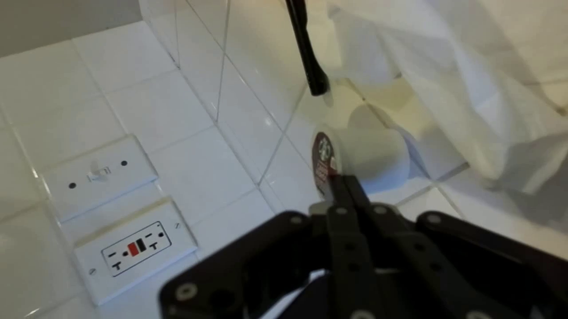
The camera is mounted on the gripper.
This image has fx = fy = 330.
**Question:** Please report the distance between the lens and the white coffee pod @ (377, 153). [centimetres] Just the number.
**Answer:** 17.6

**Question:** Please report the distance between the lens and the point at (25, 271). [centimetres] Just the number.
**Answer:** 34.3

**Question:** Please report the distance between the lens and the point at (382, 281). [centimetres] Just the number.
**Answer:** 9.0

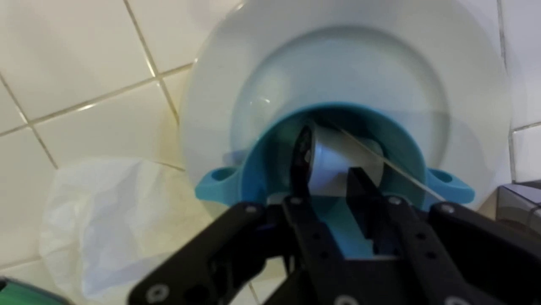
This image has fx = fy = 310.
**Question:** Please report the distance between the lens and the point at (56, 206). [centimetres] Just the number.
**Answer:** 24.8

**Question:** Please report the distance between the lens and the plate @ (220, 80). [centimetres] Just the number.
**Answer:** 19.7

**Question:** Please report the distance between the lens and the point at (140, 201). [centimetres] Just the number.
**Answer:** 24.8

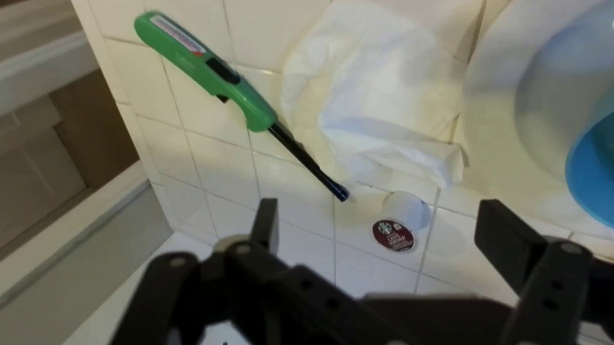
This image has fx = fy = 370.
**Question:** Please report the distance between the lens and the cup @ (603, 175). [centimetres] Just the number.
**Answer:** 23.3

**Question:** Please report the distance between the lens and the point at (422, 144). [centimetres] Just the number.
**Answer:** 31.4

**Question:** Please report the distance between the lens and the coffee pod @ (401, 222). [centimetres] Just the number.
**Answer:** 33.4

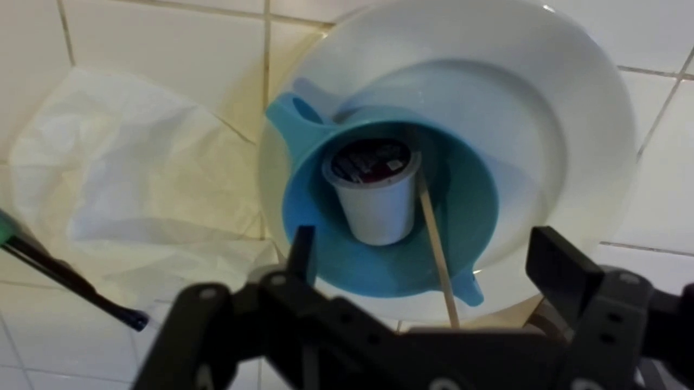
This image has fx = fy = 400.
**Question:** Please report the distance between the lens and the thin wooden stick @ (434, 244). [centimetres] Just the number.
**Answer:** 19.7

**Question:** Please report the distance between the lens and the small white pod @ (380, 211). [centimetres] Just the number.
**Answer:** 19.5

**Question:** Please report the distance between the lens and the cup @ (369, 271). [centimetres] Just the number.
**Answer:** 20.9

